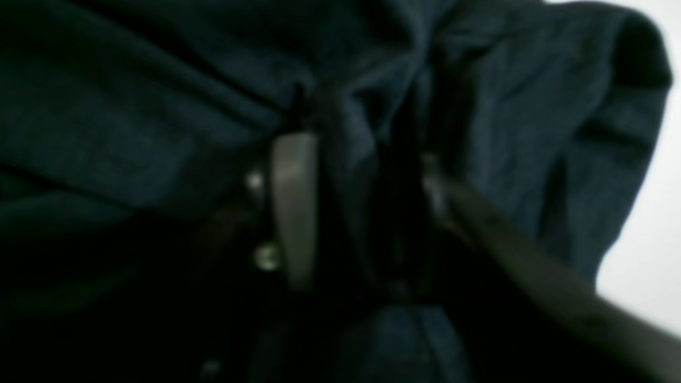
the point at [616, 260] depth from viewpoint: 13 cm.
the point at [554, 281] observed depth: 6 cm.
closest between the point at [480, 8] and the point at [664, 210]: The point at [480, 8].
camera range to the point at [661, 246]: 13 cm.
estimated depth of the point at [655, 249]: 13 cm.
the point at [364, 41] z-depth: 11 cm.
